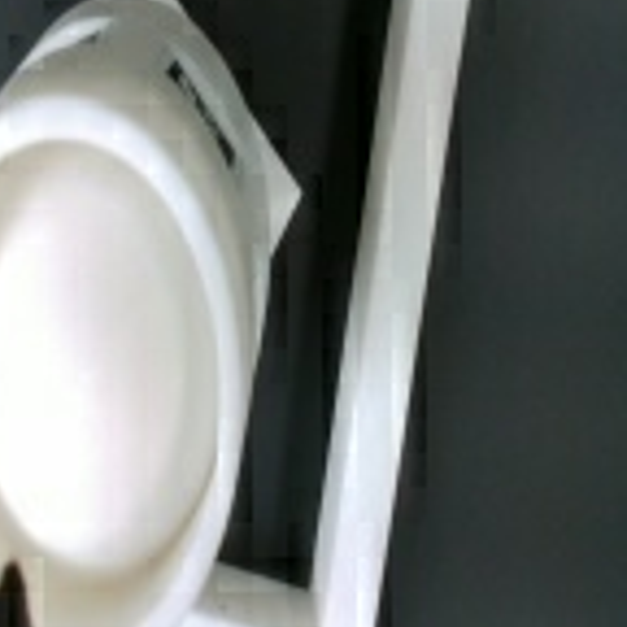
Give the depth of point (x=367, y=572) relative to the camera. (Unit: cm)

26.7 cm.

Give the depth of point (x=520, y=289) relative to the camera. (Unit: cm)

29.5 cm.

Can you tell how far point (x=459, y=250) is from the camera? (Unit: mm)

289 mm.

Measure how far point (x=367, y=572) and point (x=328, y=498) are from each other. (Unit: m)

0.024 m.

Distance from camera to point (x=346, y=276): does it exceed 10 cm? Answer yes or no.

Yes.

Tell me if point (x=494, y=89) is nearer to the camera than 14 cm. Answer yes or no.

No.

